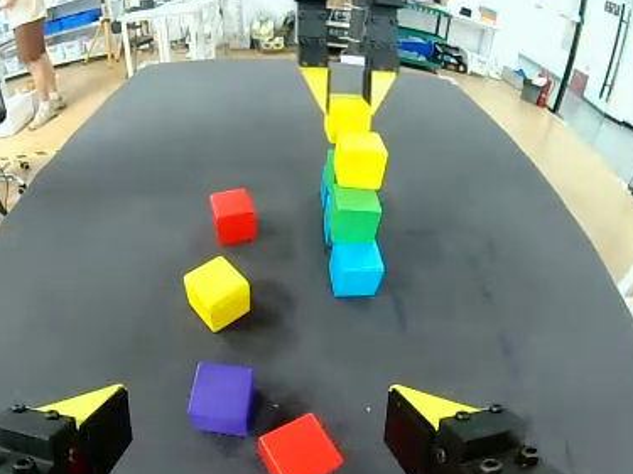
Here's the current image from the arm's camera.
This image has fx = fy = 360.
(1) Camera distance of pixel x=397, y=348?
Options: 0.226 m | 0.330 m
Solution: 0.226 m
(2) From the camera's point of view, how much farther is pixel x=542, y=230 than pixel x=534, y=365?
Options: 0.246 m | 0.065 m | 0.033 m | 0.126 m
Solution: 0.126 m
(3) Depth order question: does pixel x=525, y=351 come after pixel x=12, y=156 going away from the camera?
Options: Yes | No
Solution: No
